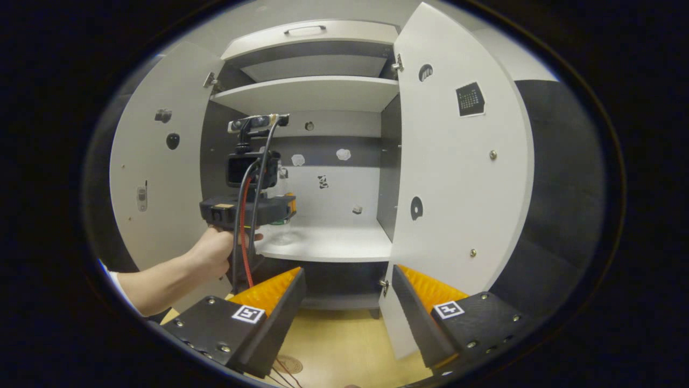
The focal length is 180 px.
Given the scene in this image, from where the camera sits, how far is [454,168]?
0.164m

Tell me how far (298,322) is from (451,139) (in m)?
0.694

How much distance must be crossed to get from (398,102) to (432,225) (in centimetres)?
34.6

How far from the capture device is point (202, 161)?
30.4 cm

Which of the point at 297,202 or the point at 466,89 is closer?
the point at 466,89

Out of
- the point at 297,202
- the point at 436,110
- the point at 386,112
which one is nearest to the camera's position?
the point at 436,110

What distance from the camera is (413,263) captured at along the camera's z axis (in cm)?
25.8

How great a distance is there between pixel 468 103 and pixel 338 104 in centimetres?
44.7

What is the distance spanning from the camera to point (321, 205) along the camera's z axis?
0.614m

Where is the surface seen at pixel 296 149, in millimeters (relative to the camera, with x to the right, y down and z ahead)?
(-168, -193, 563)

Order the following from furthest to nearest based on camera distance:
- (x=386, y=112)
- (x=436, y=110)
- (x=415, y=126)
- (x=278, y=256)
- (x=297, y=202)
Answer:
1. (x=297, y=202)
2. (x=386, y=112)
3. (x=278, y=256)
4. (x=415, y=126)
5. (x=436, y=110)

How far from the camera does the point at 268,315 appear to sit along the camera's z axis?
6.8 centimetres

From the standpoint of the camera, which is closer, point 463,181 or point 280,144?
point 463,181

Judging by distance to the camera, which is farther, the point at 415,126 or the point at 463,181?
the point at 415,126

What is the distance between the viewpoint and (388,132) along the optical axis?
475 millimetres

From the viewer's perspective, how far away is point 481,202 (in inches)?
4.74

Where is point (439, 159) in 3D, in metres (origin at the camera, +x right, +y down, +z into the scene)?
(0.122, -0.057, 0.193)

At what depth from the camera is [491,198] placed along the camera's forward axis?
108 mm

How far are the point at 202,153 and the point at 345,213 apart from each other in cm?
51.7

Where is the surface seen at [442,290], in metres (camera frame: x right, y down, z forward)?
(0.066, 0.071, 0.087)

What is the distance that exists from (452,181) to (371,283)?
505 mm

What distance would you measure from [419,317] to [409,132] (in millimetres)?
307

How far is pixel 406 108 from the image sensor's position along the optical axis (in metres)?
0.276
